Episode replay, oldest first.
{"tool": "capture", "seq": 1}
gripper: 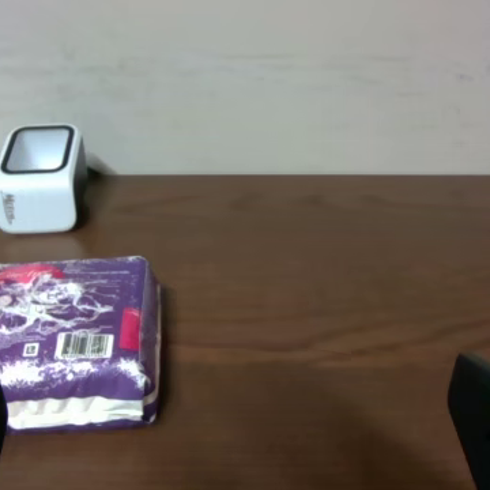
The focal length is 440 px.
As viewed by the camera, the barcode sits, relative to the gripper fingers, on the left.
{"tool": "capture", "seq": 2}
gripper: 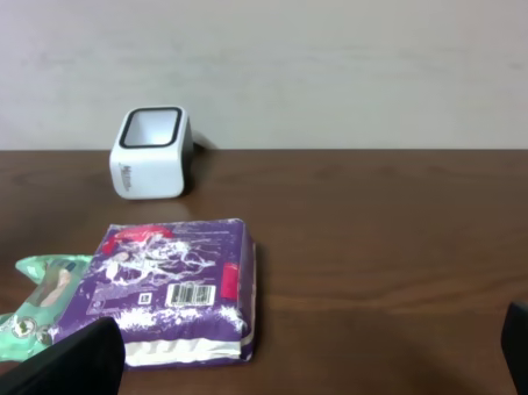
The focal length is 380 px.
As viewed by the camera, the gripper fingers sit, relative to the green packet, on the right.
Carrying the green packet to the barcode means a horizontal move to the right in the frame.
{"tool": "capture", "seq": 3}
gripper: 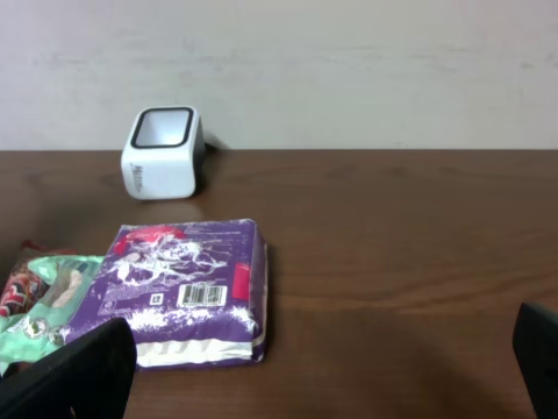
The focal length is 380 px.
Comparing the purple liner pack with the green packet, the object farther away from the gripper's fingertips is the green packet.
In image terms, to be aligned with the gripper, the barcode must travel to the right.
